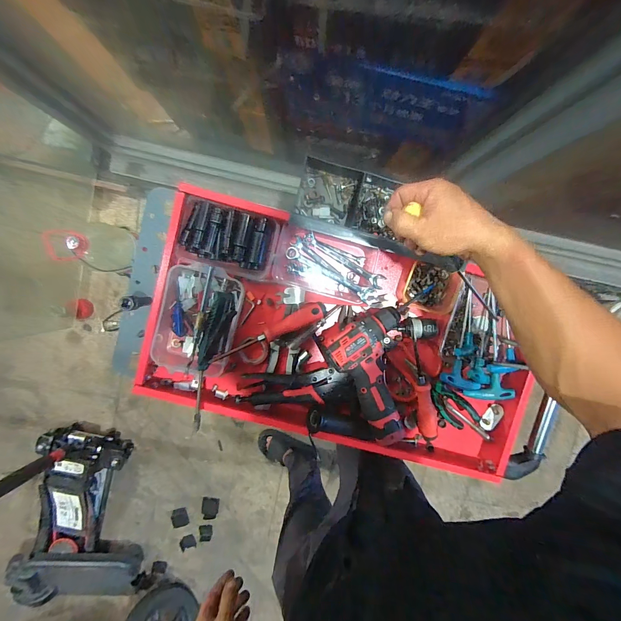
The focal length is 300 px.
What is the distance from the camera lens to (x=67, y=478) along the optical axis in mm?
1066

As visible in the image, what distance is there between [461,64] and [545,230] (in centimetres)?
125.0

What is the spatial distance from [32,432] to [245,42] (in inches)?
58.11

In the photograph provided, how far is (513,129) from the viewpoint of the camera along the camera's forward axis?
459mm

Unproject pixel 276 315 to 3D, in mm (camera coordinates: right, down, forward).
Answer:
(-61, 10, 551)

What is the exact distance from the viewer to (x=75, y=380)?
49.59 inches

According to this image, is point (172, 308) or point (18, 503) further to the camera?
point (18, 503)

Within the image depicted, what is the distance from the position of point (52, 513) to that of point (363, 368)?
4.363ft

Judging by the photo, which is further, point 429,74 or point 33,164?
point 33,164

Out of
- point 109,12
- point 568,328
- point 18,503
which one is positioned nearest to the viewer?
point 568,328

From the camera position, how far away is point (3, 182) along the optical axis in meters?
1.193

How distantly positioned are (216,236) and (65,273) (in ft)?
3.055

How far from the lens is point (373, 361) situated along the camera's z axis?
0.501 meters

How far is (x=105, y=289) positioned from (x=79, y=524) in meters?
0.884

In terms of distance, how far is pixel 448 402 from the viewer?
55.5 cm

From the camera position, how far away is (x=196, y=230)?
50.4cm

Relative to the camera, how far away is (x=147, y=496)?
1.184 m

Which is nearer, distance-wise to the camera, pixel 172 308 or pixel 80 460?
pixel 172 308

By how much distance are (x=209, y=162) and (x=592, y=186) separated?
56.59 inches

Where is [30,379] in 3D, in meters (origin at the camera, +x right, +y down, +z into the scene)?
(-1.119, 0.276, 1.211)

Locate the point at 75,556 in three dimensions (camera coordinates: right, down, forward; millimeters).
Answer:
(-883, 922, 1135)

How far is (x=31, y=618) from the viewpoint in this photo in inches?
47.66

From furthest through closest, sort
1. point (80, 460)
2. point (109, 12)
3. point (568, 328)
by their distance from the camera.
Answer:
1. point (80, 460)
2. point (109, 12)
3. point (568, 328)
